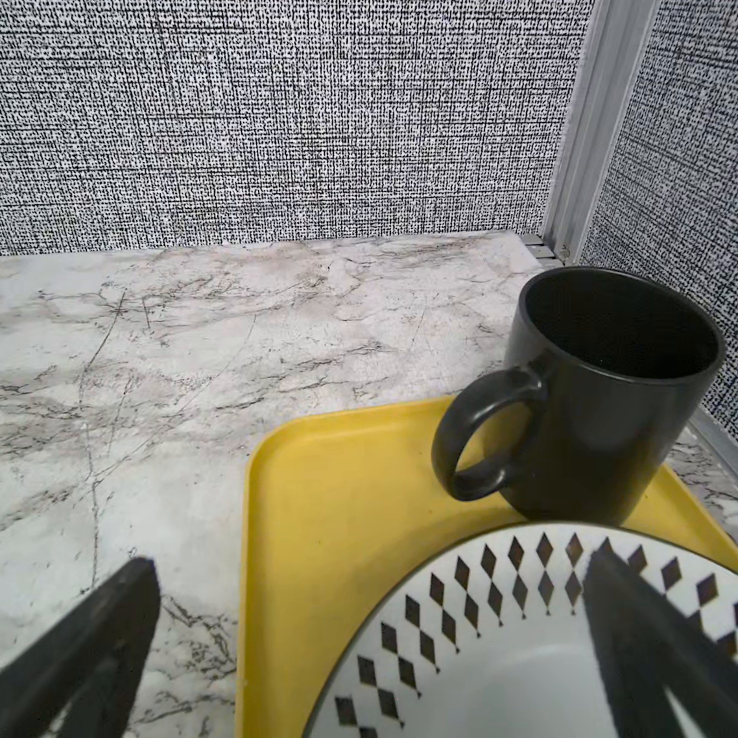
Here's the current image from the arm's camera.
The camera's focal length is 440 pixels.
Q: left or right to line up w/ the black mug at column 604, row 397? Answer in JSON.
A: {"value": "right"}
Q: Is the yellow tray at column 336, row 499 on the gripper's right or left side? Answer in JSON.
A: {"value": "left"}
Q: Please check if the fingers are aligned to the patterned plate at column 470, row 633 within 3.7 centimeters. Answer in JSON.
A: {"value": false}
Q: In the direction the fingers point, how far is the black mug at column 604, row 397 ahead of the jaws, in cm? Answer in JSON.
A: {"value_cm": 7.9}
